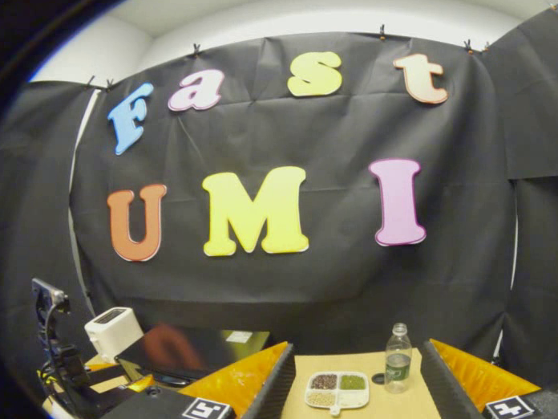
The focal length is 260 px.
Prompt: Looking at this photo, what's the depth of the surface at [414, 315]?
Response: Estimated at 659 millimeters.

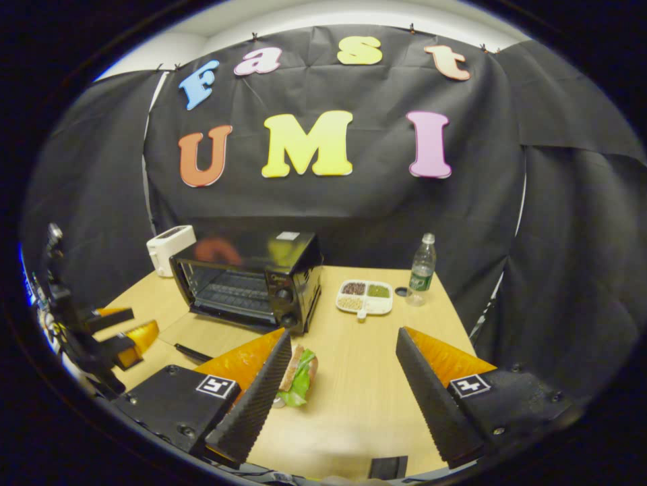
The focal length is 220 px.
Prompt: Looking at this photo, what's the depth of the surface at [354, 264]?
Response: Estimated at 828 millimeters.

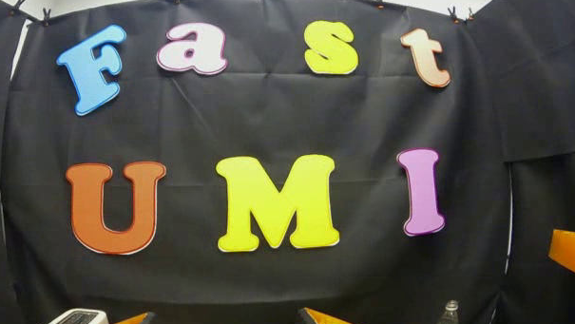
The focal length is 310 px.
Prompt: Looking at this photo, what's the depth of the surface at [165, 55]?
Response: Estimated at 898 millimeters.

